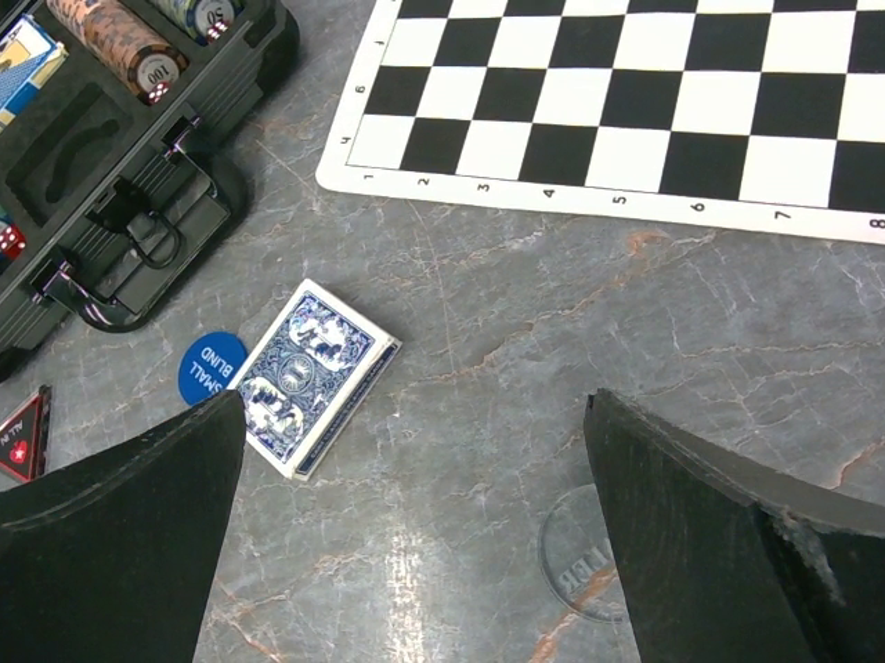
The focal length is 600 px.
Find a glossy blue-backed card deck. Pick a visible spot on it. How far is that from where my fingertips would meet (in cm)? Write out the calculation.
Where the fingertips would meet: at (413, 400), depth ≈ 15.0 cm
Glossy blue-backed card deck: at (322, 352), depth ≈ 31.7 cm
Forward = object depth - fingertip depth = 31.7 - 15.0 = 16.7 cm
Right of the fingertips ≈ -5.0 cm
Down from the fingertips ≈ -0.6 cm
Total distance = sqrt(forward^2 + right^2 + down^2) = sqrt(16.7^2 + (-5.0)^2 + (-0.6)^2) = 17.4 cm
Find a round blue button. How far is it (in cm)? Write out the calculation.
Location: (213, 358)
Opposite edges: (184, 400), (230, 334)
Size in the image = sqrt((230 - 184)^2 + (400 - 334)^2) = 80 px
Real size ≈ 4.8 cm
Depth = focal length * real size / size in the image = 600 * 4.8 / 80 = 36.0 cm
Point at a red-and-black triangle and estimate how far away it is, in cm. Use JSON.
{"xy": [14, 448], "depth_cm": 38.9}
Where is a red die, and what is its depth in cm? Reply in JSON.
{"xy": [14, 242], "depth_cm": 38.9}
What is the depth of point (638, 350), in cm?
28.2
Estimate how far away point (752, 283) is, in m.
0.274
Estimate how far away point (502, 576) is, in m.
0.272
